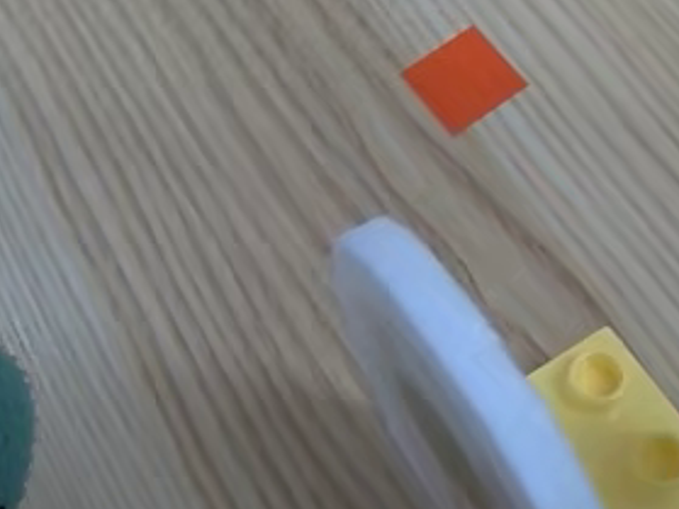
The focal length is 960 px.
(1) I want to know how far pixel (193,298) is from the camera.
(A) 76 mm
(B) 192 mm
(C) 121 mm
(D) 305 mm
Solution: (B)
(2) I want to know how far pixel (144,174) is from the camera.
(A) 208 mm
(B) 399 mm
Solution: (A)
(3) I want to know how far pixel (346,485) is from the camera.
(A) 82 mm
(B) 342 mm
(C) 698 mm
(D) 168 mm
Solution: (D)
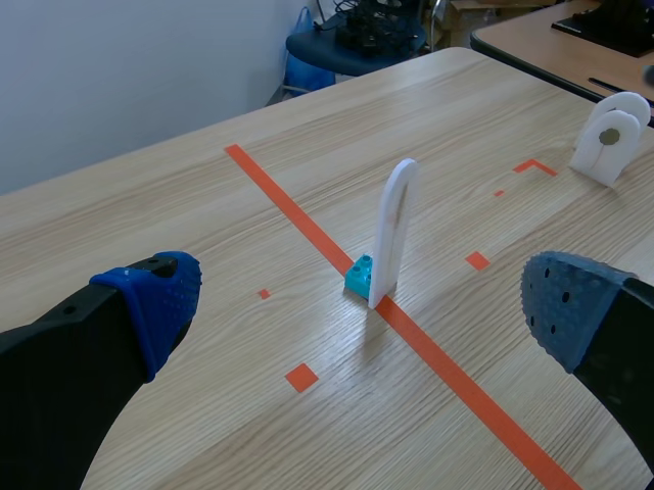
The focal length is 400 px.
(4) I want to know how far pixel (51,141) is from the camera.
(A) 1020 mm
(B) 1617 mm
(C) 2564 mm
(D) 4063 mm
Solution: (A)
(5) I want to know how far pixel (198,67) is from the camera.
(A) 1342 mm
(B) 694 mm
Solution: (A)
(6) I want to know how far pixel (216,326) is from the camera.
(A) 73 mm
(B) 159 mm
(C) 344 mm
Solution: (C)
